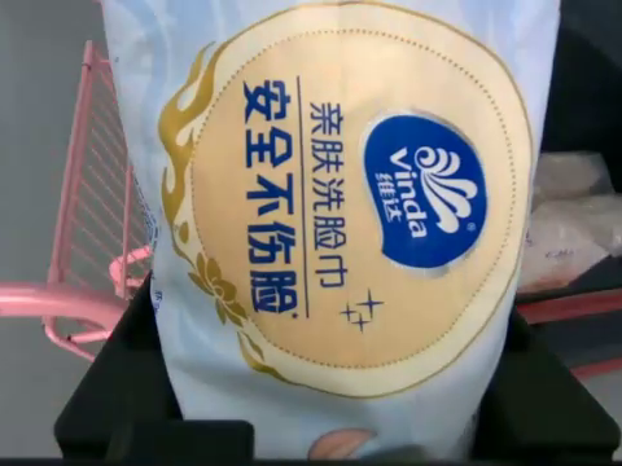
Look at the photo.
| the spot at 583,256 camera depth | 23.3 in |
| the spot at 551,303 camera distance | 26.6 in |
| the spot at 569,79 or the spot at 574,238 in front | the spot at 574,238 |
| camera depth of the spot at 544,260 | 23.2 in |
